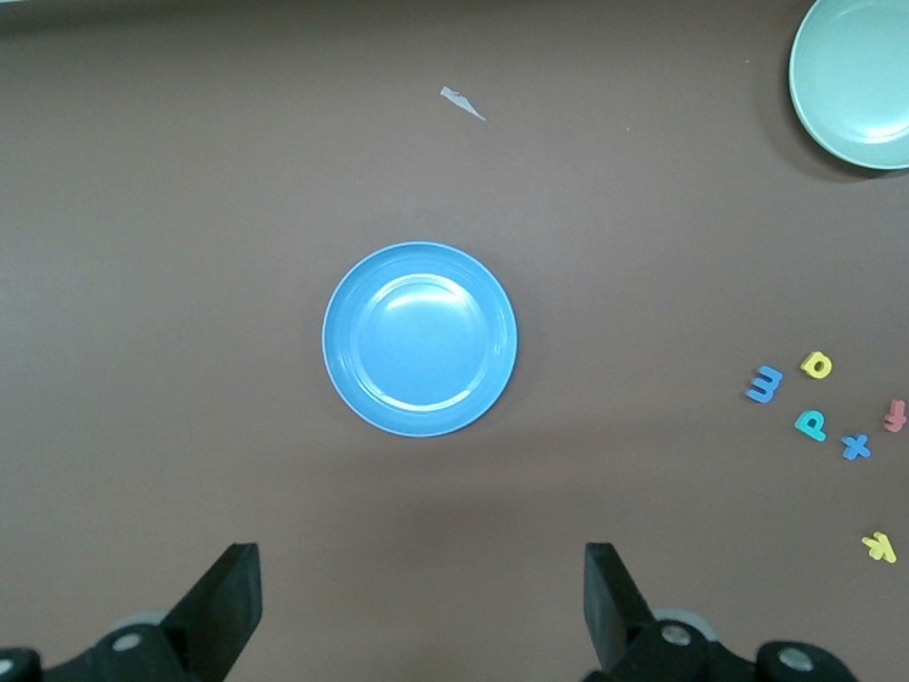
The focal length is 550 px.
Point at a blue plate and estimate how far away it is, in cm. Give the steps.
Location: (421, 338)
Opposite edges: (321, 339), (517, 339)
Size in pixels = 517 − 321 = 196 px
Actual size ≈ 20.0 cm
Depth = focal length × actual size ÷ size in pixels = 550 × 20.0 ÷ 196 = 56.1 cm
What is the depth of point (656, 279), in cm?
57.4
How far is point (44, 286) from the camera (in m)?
0.591
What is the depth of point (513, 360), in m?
0.556
